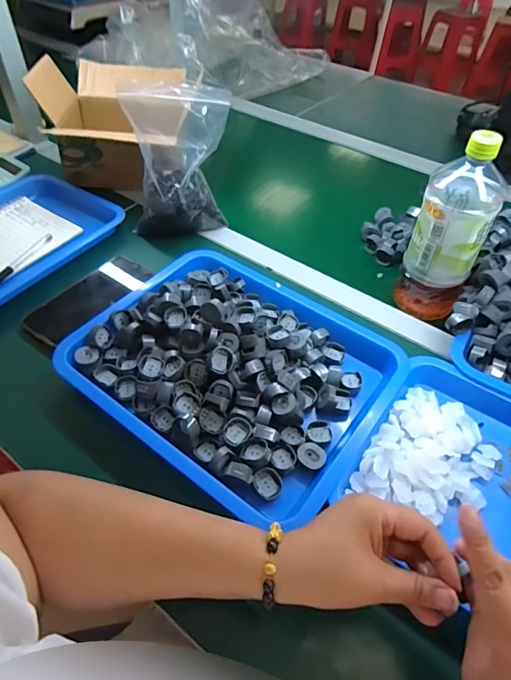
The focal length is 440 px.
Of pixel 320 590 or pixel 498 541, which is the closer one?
pixel 320 590

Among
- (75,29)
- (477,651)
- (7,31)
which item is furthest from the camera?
(75,29)

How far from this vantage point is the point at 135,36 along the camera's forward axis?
1.11m

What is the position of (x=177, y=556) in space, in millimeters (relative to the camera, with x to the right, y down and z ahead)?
(-55, 154, 310)

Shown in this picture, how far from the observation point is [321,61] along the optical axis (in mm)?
1135

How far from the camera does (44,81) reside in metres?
0.66

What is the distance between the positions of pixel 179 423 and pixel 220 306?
140 mm

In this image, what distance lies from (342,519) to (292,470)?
4.92 inches

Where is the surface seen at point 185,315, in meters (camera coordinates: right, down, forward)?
(-0.080, -0.028, 0.499)

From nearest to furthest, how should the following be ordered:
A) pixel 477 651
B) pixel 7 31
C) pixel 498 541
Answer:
pixel 477 651, pixel 498 541, pixel 7 31

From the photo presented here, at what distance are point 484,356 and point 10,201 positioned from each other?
2.293 ft

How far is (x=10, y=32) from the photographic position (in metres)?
0.70

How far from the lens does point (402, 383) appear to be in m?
0.47

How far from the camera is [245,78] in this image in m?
1.04

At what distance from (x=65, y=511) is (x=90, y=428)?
188 mm

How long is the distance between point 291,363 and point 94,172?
492 mm

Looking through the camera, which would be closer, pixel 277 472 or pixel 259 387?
pixel 277 472

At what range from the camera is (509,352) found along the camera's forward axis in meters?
0.47

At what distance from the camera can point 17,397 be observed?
0.50 m

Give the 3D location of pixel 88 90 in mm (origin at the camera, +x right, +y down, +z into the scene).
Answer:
(-293, -440, 767)

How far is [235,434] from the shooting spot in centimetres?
43.0

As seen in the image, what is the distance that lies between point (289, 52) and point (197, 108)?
0.77m

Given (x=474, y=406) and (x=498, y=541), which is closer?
(x=498, y=541)
